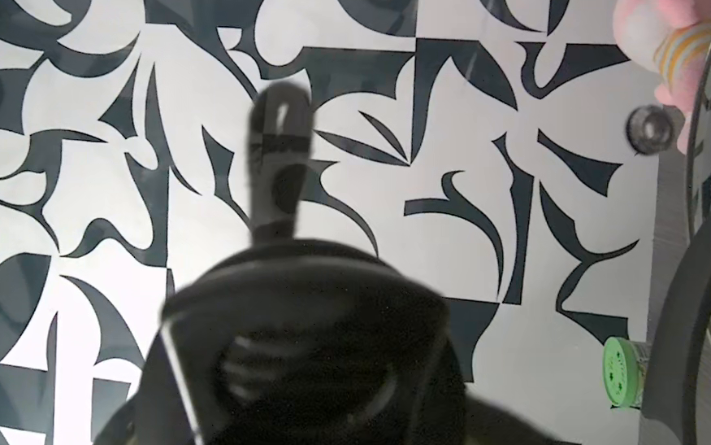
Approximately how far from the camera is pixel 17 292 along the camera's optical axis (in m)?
0.800

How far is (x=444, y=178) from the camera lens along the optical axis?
737 millimetres

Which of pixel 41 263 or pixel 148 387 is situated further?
pixel 41 263

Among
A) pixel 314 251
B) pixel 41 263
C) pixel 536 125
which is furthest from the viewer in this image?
pixel 41 263

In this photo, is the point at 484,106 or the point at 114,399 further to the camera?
the point at 114,399

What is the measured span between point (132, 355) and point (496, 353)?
20.23 inches

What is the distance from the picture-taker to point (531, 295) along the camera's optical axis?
29.25 inches

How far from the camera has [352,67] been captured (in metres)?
0.732

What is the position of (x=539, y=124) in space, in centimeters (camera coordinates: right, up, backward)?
(23.6, 12.1, -71.4)

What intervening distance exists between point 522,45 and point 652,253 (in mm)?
293

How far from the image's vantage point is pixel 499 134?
0.722 metres

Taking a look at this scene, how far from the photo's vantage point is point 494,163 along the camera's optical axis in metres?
0.727

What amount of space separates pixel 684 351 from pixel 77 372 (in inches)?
31.31

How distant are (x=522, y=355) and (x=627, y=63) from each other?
1.225ft

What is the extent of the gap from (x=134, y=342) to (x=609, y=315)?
2.137 feet

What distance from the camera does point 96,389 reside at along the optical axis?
80.7 cm

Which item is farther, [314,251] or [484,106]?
[484,106]

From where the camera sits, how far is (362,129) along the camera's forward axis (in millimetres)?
742

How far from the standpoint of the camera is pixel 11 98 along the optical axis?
0.773 meters

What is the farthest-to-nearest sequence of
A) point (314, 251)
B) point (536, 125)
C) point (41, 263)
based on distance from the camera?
point (41, 263), point (536, 125), point (314, 251)

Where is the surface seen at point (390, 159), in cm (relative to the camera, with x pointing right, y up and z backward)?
(4.5, 8.3, -74.2)

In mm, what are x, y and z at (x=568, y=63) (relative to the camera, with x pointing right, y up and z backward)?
(269, 191, -699)

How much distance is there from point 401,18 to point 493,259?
1.064ft
